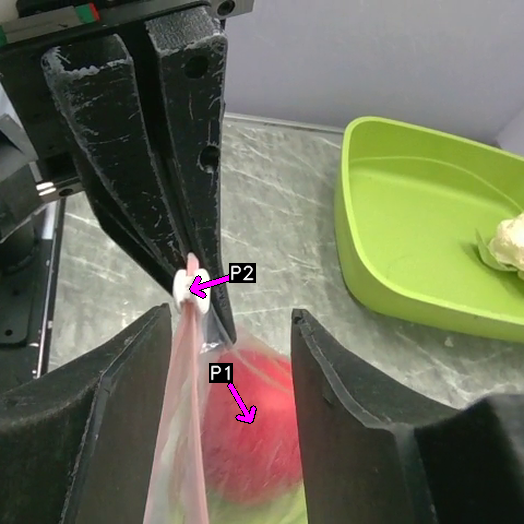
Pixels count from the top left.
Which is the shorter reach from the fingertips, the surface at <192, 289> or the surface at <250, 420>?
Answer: the surface at <192, 289>
